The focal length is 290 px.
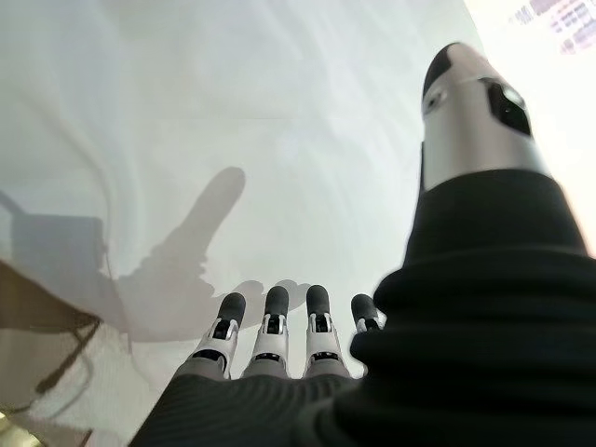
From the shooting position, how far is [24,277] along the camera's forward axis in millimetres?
183

